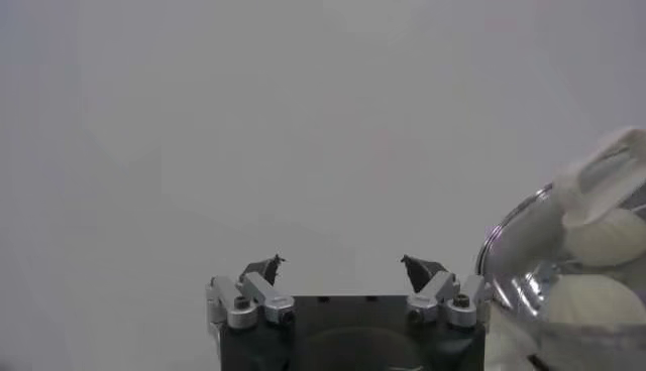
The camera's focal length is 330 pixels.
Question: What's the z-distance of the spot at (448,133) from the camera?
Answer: around 23.3 inches

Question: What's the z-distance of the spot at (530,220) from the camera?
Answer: around 16.2 inches

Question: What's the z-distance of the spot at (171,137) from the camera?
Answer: around 23.1 inches

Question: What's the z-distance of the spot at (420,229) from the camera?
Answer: around 24.1 inches

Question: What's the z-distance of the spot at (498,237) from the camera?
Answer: around 15.6 inches

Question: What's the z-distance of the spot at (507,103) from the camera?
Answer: around 22.9 inches

